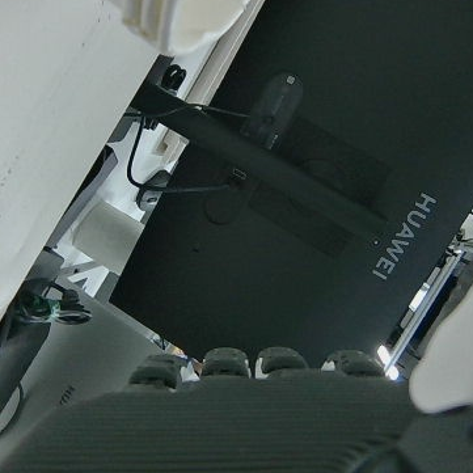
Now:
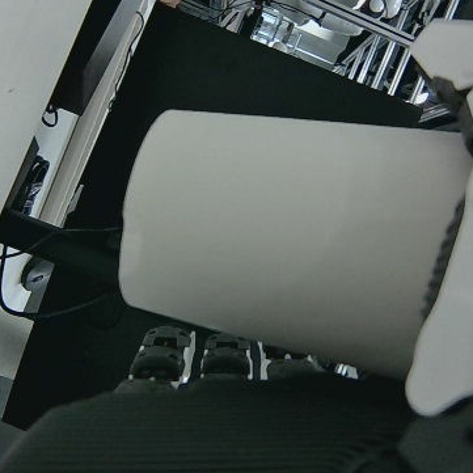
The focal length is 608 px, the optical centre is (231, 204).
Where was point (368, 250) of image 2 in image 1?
out of view
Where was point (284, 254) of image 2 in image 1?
out of view
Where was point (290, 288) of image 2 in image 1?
out of view
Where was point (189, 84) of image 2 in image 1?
out of view
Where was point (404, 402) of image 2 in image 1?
on the gripper
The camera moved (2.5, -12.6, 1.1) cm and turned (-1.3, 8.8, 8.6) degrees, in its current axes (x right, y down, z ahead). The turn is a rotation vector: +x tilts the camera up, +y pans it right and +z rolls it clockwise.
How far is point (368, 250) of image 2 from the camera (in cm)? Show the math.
Same point in image 1: out of view, so can't triangulate
Estimated depth ≈ 11.5 cm
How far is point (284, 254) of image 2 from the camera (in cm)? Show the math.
Same point in image 1: out of view, so can't triangulate
Estimated depth ≈ 12.0 cm
